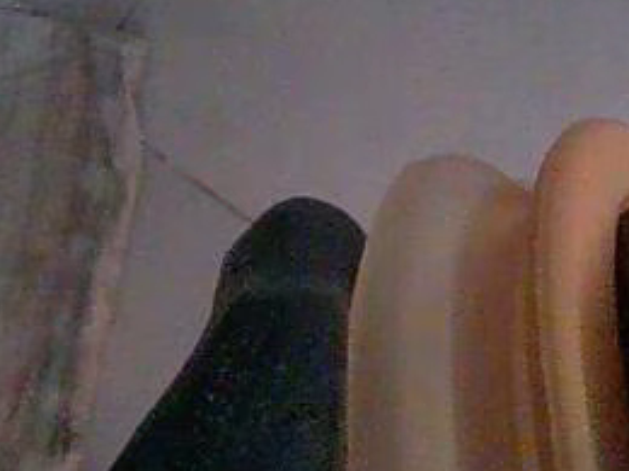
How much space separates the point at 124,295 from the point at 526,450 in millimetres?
655

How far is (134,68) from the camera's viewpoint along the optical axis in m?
0.681

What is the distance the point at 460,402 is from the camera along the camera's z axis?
2.84 inches

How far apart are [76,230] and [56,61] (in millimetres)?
117

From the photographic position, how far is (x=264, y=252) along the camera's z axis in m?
0.087

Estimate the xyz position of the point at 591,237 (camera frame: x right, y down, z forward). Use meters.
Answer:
(0.025, 0.000, 0.085)

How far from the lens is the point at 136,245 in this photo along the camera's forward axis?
702mm

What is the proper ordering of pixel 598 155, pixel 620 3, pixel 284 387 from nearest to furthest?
1. pixel 284 387
2. pixel 598 155
3. pixel 620 3

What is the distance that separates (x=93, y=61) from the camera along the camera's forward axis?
0.685m

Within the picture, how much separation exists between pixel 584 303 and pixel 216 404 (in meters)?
0.031

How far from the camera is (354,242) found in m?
0.091

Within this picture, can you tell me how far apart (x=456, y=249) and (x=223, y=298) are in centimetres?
2.0

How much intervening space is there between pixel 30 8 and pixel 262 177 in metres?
0.198

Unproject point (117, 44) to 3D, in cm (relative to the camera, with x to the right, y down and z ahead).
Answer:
(-13.2, -13.1, 68.1)

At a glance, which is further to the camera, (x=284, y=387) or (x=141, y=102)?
(x=141, y=102)

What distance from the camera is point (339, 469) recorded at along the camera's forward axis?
0.216ft

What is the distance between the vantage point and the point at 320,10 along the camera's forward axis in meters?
0.660

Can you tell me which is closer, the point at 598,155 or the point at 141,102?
the point at 598,155

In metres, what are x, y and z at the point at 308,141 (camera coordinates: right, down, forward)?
(-0.003, -0.065, 0.674)

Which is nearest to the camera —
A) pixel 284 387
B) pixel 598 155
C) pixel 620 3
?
pixel 284 387

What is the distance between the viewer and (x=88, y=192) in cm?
69.9

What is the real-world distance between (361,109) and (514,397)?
59.8 cm
